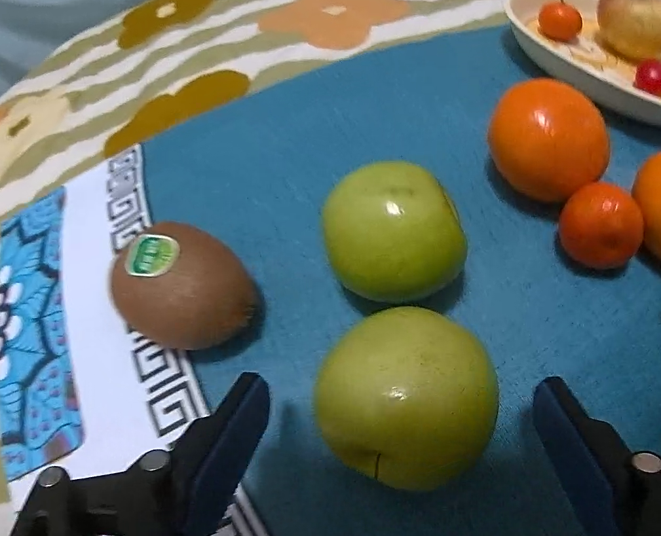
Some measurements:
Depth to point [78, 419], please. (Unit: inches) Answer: It's roughly 5.9 in from the lens.
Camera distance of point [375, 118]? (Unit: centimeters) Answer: Around 22.2 cm.
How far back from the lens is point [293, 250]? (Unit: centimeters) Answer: 18.0 cm, roughly.
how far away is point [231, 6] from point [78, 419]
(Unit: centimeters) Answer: About 89.8 cm.
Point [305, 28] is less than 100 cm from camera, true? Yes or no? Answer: yes
